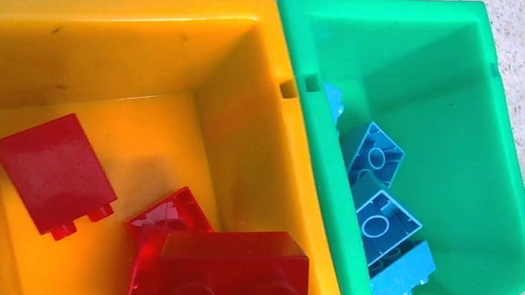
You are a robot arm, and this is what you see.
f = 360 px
the red lego at column 48, row 160 or the orange-yellow bin farther away	the orange-yellow bin
the red lego at column 48, row 160 measured width	1.2 in
